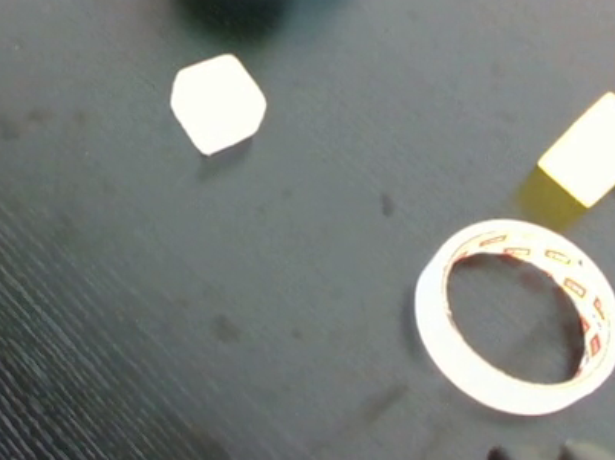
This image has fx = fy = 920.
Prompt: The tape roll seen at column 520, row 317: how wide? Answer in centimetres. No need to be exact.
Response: 9 centimetres

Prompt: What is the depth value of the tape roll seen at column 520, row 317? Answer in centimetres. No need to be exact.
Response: 45 centimetres

